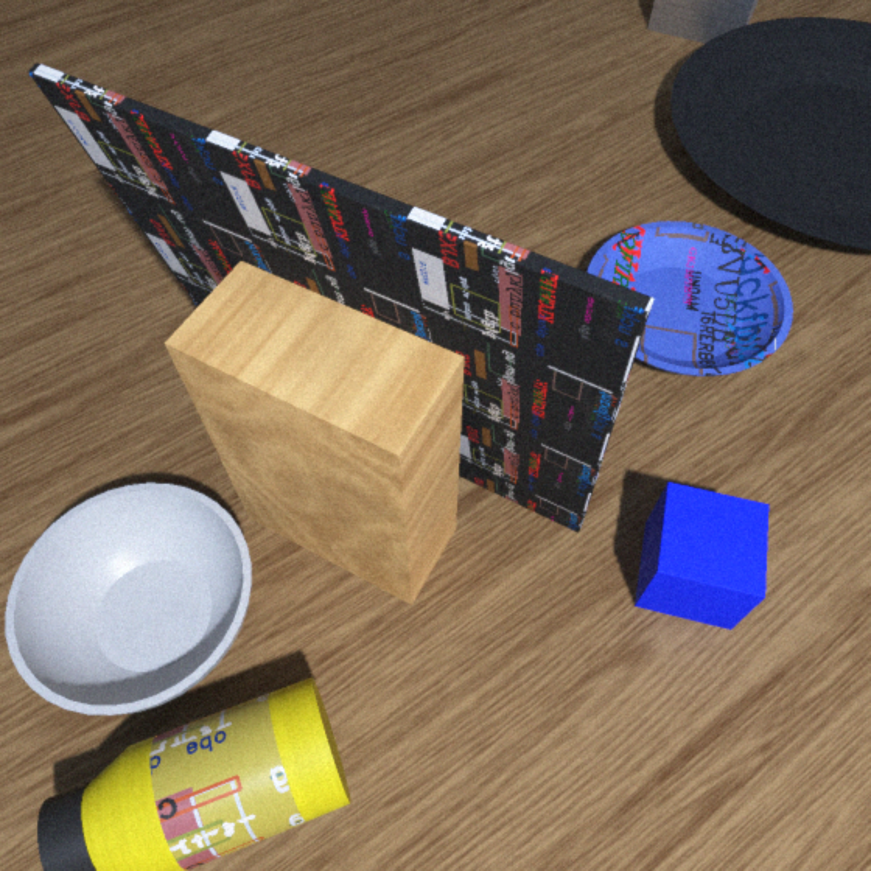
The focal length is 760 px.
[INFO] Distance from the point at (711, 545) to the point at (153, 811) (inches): 8.1
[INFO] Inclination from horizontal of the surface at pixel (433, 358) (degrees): 0
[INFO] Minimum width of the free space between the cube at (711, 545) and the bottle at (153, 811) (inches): 5.0
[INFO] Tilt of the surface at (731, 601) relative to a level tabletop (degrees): 90
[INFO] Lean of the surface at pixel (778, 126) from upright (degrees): 90
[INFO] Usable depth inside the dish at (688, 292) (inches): 0.5
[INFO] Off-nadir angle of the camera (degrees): 32
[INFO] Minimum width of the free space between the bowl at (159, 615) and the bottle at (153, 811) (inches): 0.4
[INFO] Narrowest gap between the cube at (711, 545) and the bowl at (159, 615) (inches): 5.7
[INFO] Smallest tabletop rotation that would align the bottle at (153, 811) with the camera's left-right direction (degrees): 21
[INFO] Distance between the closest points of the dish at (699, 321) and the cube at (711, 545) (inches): 2.7
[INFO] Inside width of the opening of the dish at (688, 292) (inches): 3.6
